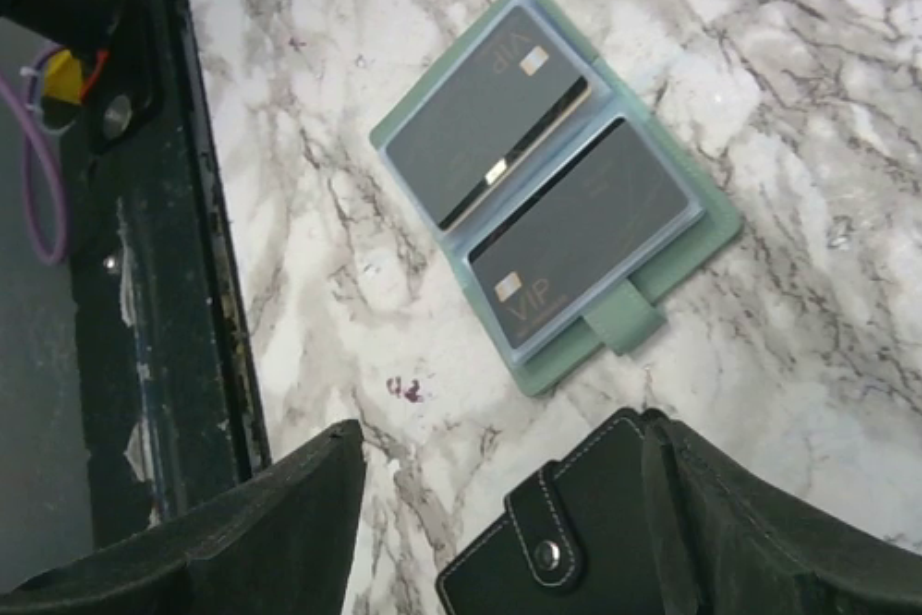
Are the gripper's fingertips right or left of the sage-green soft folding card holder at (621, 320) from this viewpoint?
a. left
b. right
a
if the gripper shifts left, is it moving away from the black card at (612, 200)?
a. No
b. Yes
b
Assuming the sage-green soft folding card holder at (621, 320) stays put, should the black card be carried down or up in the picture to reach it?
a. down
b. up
a
